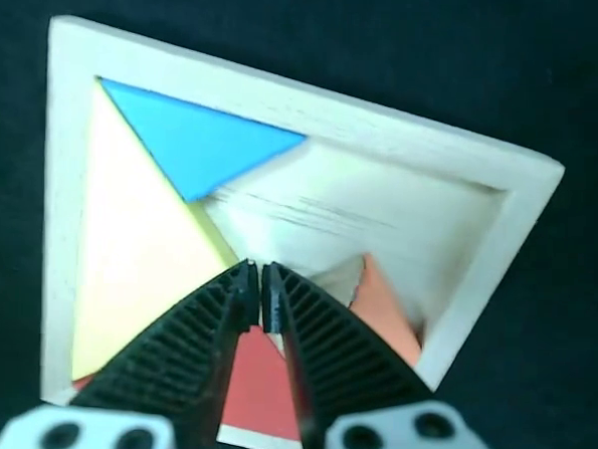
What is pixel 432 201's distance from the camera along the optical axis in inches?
4.77

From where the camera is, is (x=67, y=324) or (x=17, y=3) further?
(x=67, y=324)

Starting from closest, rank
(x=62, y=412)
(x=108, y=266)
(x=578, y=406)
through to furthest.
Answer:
(x=62, y=412) < (x=108, y=266) < (x=578, y=406)

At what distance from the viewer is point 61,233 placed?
129 millimetres

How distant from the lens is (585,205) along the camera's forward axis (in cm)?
12.3

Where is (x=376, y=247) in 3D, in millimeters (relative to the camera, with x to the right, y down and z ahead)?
(22, 6, 129)

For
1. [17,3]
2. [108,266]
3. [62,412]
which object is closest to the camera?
[62,412]

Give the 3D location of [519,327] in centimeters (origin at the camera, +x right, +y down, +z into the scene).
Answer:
(6.7, 3.2, 14.2)

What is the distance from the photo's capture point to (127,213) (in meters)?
0.124

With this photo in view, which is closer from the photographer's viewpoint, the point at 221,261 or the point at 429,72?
the point at 429,72

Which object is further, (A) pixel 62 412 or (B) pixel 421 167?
(B) pixel 421 167

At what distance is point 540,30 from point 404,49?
0.030 m

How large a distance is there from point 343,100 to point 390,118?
12 mm

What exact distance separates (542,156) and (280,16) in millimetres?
72

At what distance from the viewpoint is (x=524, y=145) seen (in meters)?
0.116

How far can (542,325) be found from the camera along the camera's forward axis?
142mm

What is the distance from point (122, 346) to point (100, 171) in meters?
0.060

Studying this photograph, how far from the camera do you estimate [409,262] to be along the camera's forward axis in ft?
0.427

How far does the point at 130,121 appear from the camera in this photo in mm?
112

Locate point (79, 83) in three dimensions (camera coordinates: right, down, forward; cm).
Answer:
(-5.3, -3.4, 10.8)

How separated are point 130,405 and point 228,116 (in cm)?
6.7

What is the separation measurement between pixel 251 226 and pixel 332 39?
53 mm

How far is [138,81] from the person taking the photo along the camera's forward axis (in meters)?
0.108
